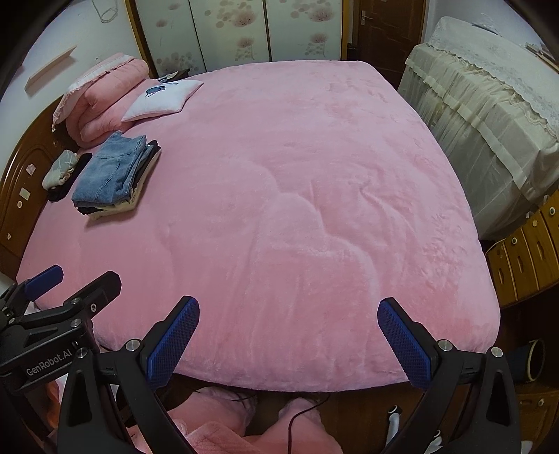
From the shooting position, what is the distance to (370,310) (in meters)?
0.456
